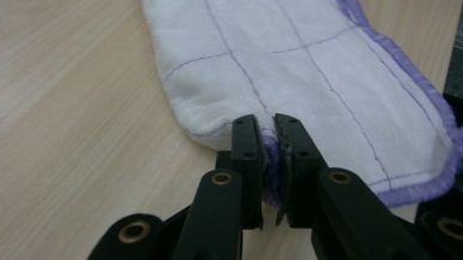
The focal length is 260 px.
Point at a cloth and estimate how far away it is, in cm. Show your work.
Location: (270, 48)
Endpoints: (149, 22), (453, 121)
Size in pixels = sqrt((453 - 149)**2 + (121 - 22)**2) = 320 px
Actual size ~ 16.9 cm
Depth = focal length * actual size / size in pixels = 260 * 16.9 / 320 = 13.7 cm
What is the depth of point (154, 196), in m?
0.116
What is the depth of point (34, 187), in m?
0.117
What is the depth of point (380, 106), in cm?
12.2
